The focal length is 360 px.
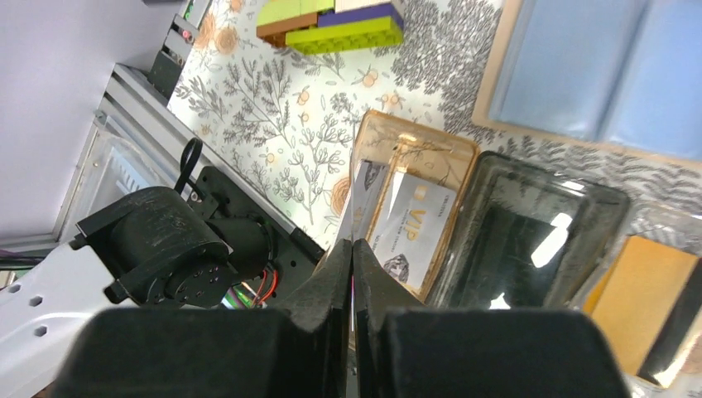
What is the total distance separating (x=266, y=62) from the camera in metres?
0.356

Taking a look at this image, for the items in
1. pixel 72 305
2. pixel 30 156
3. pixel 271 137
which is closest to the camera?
pixel 72 305

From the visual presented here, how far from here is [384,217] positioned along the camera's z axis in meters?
0.307

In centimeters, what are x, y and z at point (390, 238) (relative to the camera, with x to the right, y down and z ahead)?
(3.1, 3.0, 30.5)

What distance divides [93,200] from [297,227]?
329 mm

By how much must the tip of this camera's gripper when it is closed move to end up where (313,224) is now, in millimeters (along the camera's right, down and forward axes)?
(-38, 2, 190)

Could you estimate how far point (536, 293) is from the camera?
0.848ft

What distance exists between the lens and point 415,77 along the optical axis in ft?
0.959

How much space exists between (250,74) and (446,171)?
223 mm

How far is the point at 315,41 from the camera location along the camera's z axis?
0.977 feet

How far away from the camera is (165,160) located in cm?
42.3

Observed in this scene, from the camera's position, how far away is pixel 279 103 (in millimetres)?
350

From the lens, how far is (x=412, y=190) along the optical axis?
11.68 inches

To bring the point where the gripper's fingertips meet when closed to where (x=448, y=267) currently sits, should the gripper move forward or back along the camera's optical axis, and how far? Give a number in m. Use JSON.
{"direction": "forward", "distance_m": 0.135}

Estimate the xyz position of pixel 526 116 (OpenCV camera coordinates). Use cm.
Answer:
(12.0, -6.0, 24.8)

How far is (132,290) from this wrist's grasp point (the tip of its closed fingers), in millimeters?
152

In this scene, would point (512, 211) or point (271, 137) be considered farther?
point (271, 137)

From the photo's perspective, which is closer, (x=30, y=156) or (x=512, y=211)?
(x=512, y=211)

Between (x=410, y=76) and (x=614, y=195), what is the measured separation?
172 mm

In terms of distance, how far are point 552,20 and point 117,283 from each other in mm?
329

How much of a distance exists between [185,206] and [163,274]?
0.059m

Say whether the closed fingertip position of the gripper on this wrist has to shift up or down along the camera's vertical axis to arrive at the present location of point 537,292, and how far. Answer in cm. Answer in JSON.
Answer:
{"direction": "down", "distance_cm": 4.6}

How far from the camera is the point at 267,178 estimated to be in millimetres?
359

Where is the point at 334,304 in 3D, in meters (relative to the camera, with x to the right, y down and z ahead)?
(-0.004, 0.023, 0.080)

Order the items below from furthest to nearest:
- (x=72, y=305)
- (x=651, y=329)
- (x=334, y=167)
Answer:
(x=334, y=167) > (x=651, y=329) > (x=72, y=305)

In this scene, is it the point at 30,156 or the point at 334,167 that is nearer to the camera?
the point at 334,167

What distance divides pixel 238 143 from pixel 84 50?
0.237m
